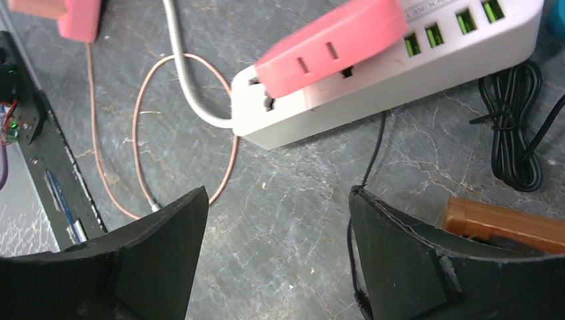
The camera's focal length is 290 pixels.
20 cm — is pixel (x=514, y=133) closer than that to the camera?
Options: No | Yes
Yes
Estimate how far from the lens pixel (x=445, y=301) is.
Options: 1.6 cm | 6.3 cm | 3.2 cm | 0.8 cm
6.3 cm
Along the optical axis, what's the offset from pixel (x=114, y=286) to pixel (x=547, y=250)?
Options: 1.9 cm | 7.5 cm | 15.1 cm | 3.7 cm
3.7 cm
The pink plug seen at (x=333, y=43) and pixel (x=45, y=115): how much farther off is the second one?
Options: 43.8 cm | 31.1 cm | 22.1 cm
31.1 cm
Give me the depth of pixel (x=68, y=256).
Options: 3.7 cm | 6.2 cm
6.2 cm
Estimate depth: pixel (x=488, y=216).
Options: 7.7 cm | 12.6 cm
12.6 cm
